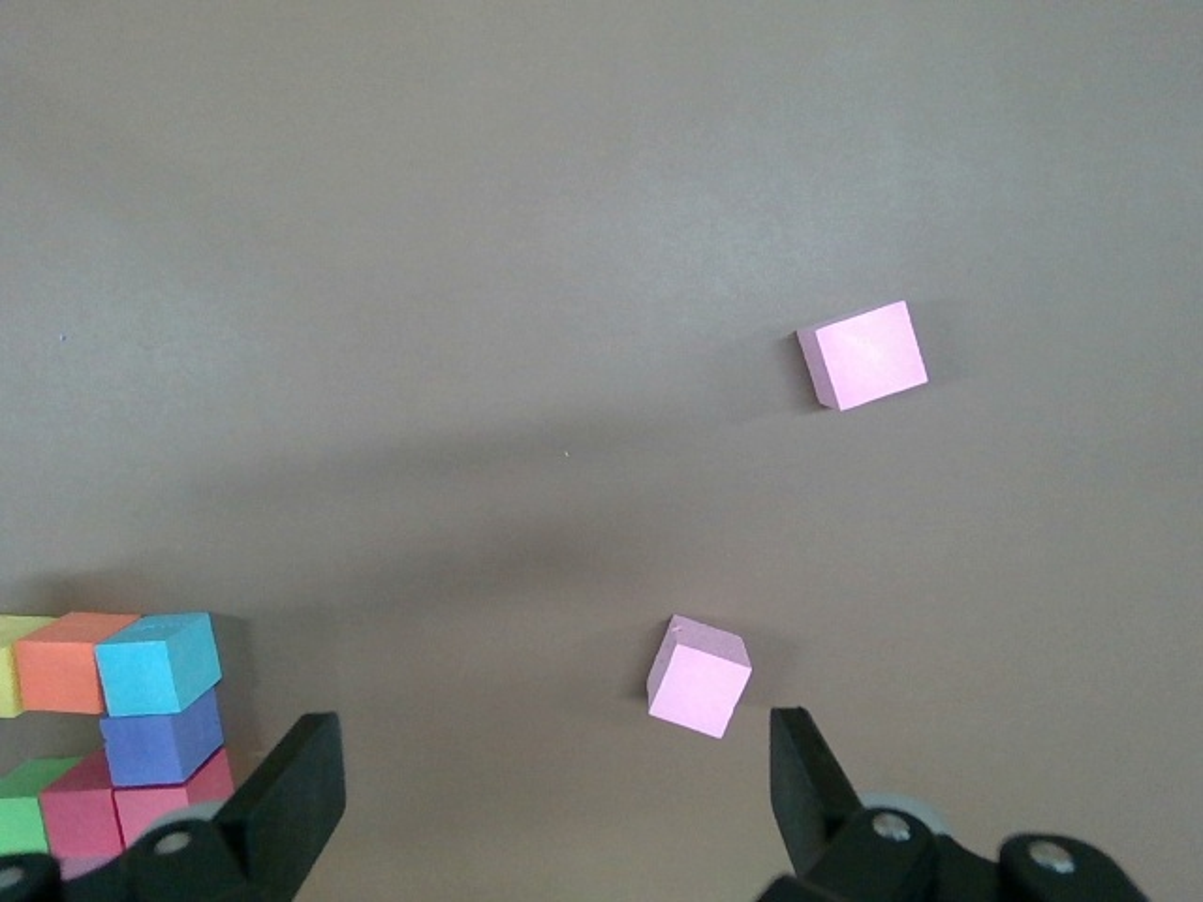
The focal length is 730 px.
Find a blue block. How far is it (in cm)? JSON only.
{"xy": [156, 666], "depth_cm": 55.9}
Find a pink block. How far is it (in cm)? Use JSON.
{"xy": [700, 675], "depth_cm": 53.6}
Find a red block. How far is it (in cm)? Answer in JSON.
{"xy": [143, 803], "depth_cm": 57.9}
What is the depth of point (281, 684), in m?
0.621
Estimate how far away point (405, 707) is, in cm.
61.9
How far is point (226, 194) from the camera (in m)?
0.554
